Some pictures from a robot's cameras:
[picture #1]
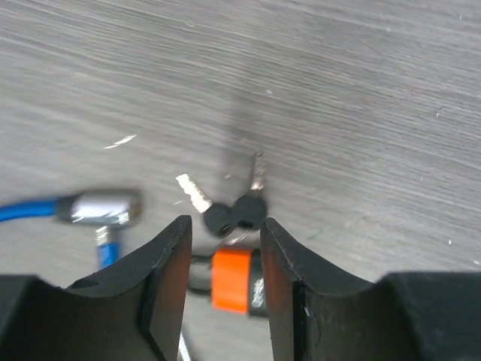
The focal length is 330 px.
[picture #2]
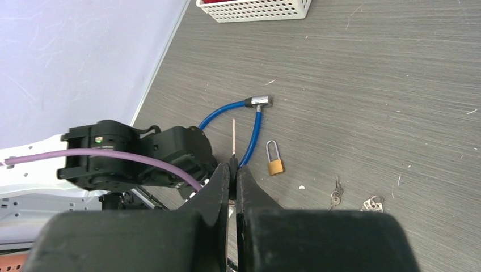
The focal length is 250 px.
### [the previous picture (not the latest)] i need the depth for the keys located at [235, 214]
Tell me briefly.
22.8 centimetres.

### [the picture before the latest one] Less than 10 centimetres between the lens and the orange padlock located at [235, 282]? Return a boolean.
false

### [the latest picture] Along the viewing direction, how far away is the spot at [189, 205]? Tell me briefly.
8.4 centimetres or so.

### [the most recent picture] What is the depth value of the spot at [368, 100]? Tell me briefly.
Maybe 42.9 centimetres.

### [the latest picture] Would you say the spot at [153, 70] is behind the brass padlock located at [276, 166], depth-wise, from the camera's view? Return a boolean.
true

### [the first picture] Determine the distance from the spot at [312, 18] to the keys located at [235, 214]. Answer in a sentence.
That's roughly 13.6 centimetres.

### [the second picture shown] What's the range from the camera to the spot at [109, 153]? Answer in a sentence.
It's 27.5 centimetres away.

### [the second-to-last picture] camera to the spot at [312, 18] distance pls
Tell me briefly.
20.4 centimetres.

